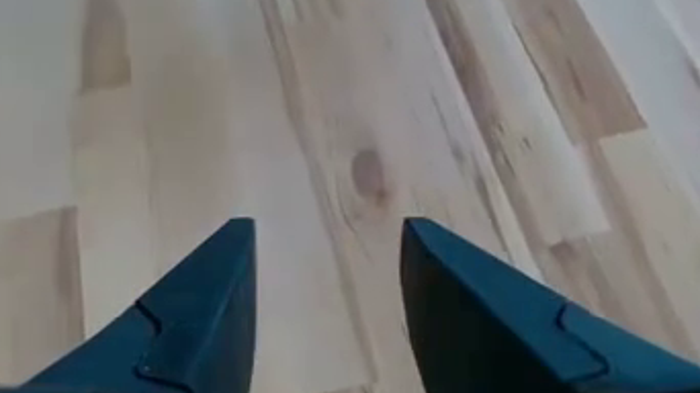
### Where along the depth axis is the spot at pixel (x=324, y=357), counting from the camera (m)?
Estimated at 0.319m.

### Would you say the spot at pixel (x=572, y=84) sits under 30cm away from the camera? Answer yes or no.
No

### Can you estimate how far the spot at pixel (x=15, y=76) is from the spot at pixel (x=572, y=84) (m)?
Around 0.323m.

